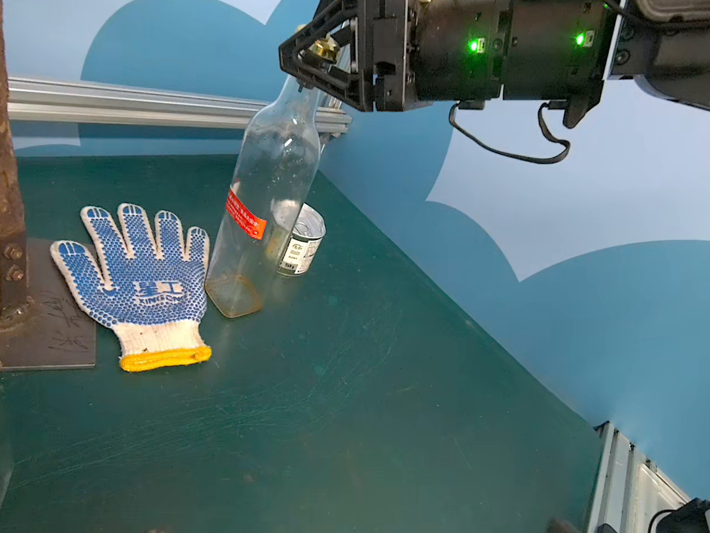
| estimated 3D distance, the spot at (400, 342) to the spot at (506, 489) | 19.9 centimetres |
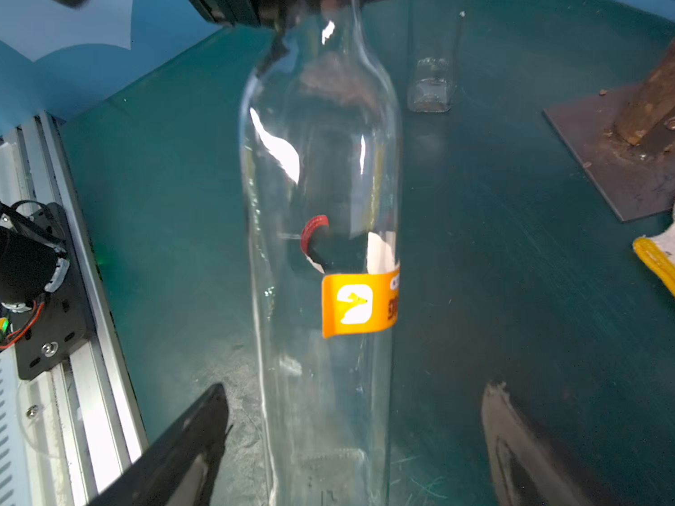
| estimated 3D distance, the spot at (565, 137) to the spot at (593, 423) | 25.8 centimetres |
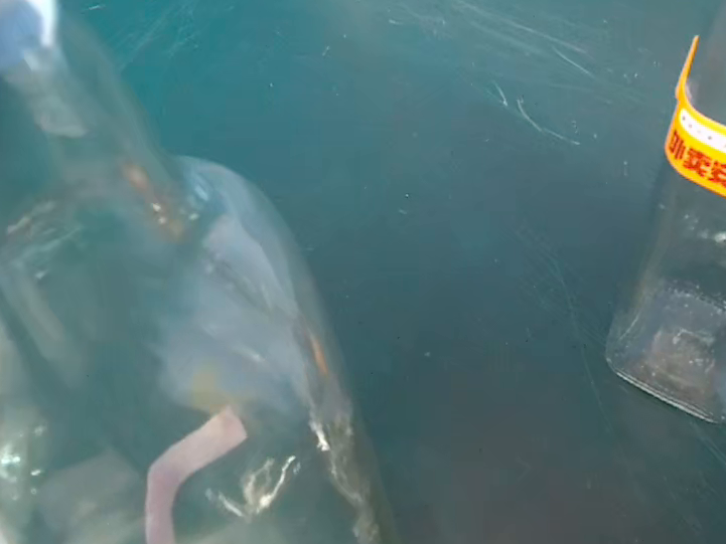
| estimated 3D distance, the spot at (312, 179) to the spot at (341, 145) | 2.8 centimetres |
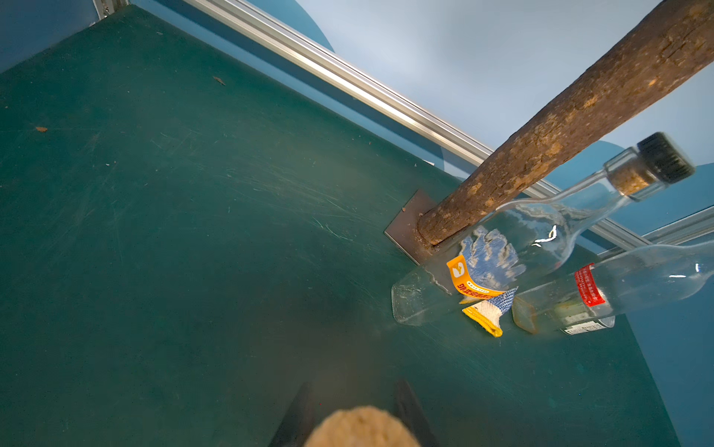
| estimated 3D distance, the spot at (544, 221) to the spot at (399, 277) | 20.2 centimetres |
